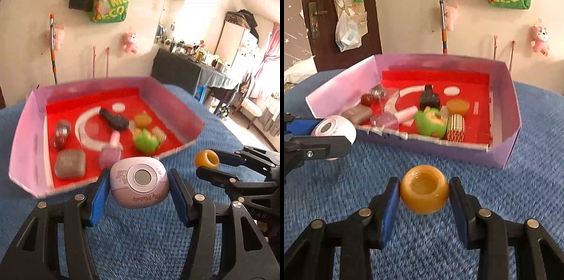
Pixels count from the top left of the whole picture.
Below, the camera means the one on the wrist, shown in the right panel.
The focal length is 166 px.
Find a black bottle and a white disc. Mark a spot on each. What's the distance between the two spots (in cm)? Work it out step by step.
Black bottle: at (429, 99), depth ≈ 27.4 cm
White disc: at (451, 91), depth ≈ 32.4 cm
Offset in the image plane ≈ 5.7 cm
Depth offset = 32.4 - 27.4 = 5.0 cm
Total distance = √(offset in the image plane² + depth offset²) = √(5.7² + 5.0²) = 7.6 cm
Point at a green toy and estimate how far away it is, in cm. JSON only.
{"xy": [430, 121], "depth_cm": 20.8}
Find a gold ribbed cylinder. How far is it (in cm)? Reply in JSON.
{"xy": [456, 126], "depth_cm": 21.0}
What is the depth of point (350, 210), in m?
0.16
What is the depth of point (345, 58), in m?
1.04
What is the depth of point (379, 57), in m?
0.37
